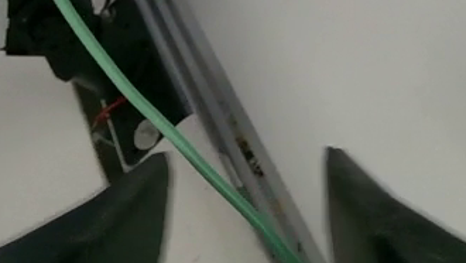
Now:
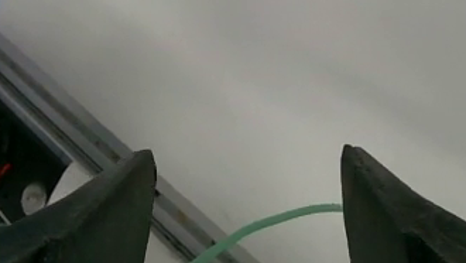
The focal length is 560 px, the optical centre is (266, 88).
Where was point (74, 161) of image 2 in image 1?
[194, 113]
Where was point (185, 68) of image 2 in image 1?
[333, 64]
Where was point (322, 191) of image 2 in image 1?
hidden
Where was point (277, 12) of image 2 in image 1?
[450, 42]
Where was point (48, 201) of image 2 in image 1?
[158, 140]
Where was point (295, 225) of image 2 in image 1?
out of view
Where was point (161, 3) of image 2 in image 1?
out of view
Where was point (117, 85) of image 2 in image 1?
[260, 55]
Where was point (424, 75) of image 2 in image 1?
out of view
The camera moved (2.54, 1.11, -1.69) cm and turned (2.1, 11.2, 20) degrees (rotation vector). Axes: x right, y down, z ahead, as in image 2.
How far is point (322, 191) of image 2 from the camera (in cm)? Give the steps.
In image 1: hidden, so can't triangulate
Depth ≈ 35.1 cm
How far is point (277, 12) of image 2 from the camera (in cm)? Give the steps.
In image 1: (450, 42)
Lens distortion: small
With the camera's turn undone = (450, 42) rotated by (-2.1, -11.2, -20) degrees = (314, 25)
Parallax in x = 314 - 277 = 37 px
Pixels from centre = 314 - 266 = 48 px
Depth = (focal length * move right - pixels from centre * move ahead) / parallax = (560 * 2.54 - 48 * (-1.69)) / 37 = (1422.4 - (-81.12)) / 37 = 1503.52 / 37 = 40.6 cm
